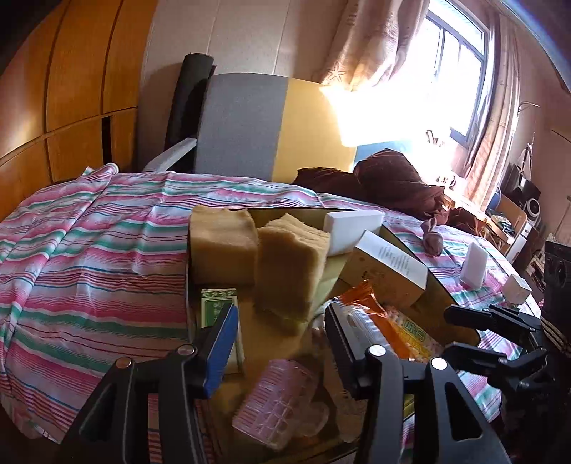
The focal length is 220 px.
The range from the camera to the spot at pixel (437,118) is 1.081 m.
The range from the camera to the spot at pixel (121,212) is 0.300 m.
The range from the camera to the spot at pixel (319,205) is 0.434 m.
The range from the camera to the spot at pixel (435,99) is 0.992 m.
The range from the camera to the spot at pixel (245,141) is 0.876 m.
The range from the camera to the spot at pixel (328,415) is 0.118 m.
